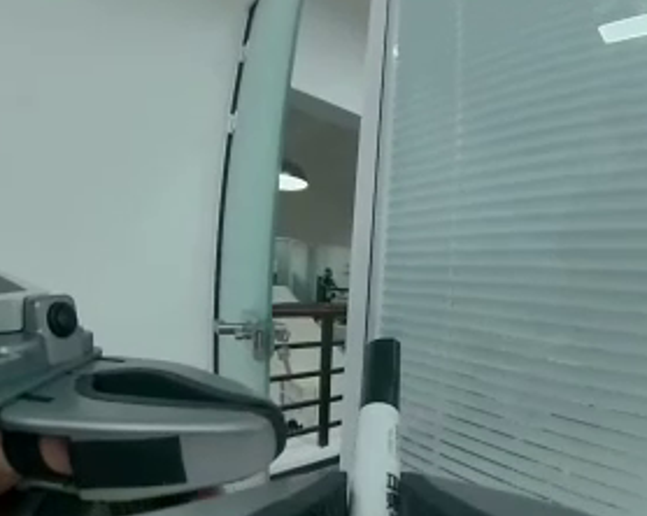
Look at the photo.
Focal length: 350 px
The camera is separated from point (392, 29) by 66 centimeters.
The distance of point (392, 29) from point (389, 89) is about 14 centimeters.
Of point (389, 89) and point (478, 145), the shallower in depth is point (478, 145).
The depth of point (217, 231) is 143 centimeters.
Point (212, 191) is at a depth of 143 centimeters.
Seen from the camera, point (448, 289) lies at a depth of 50 centimeters.
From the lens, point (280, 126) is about 61 centimeters away.
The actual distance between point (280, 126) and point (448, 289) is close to 39 centimeters.
